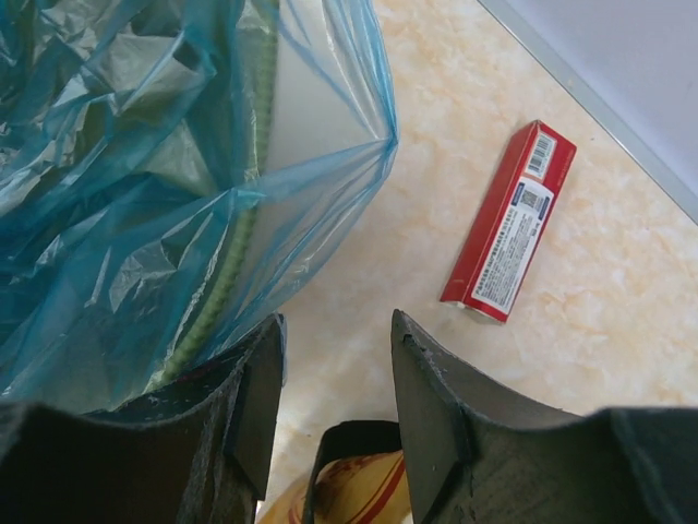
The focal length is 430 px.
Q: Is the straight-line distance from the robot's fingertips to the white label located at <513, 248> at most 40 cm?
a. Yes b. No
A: a
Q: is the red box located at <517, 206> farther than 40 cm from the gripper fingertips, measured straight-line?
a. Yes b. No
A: b
